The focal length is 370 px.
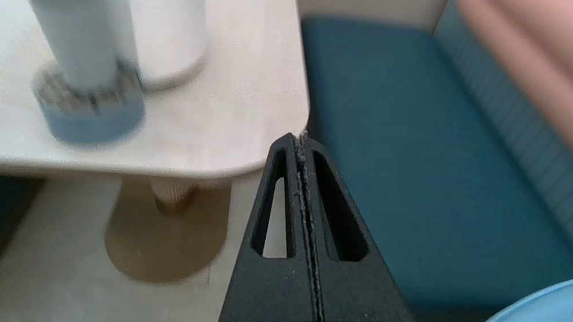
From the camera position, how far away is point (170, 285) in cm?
108.1

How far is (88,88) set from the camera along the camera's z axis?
42.7cm

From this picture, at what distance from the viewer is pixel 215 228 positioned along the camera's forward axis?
1233 mm

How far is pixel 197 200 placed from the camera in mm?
1301

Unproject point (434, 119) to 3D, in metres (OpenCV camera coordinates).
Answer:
(0.421, -0.118, 1.089)

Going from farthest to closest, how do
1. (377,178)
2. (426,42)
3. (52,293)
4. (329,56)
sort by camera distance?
(426,42), (329,56), (52,293), (377,178)

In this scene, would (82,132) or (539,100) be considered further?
(539,100)

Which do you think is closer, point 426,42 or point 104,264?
point 104,264

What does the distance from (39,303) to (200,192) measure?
0.586 meters

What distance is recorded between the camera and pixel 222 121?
494 millimetres

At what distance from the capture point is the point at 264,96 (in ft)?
1.793

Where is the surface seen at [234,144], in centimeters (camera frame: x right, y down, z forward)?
(-6.7, -2.1, 46.4)

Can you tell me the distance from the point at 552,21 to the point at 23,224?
5.226ft

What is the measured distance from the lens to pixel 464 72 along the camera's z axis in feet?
4.315

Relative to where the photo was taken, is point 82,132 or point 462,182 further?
point 462,182

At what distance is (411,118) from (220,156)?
0.776 metres

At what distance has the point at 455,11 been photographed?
1.372m

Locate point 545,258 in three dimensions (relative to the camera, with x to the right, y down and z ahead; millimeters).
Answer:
(539, 204, 801)

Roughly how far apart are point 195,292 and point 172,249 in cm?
16.6

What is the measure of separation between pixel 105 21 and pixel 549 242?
3.095 feet

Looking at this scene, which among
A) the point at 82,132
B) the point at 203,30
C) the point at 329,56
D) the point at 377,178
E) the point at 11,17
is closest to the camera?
the point at 82,132

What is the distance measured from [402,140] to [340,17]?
713mm

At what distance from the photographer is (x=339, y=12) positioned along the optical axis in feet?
4.877
